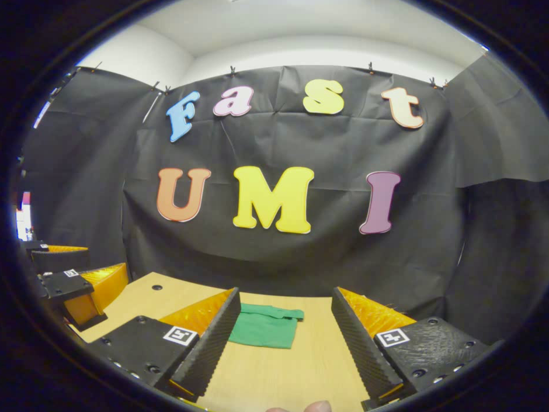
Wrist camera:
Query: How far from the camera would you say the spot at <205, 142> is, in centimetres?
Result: 86.4cm
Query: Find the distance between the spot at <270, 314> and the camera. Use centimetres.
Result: 59.5cm
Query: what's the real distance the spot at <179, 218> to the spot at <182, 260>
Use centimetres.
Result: 26.0cm
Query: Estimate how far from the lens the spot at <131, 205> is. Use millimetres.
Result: 908mm
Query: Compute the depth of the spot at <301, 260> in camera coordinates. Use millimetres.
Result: 801mm
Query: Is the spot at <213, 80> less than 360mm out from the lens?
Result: no
